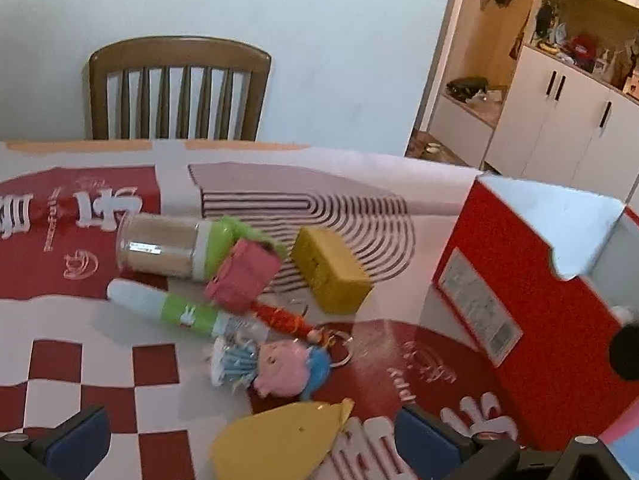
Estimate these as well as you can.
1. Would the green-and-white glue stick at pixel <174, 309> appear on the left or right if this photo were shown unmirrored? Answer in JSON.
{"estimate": "left"}
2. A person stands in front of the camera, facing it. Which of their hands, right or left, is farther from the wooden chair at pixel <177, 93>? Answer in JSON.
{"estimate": "left"}
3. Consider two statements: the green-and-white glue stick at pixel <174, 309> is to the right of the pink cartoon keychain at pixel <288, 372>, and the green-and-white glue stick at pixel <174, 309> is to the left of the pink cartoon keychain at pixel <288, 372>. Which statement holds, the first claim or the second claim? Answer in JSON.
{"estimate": "the second claim"}
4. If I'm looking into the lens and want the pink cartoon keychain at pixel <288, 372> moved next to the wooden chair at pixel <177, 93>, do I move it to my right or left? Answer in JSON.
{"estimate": "right"}
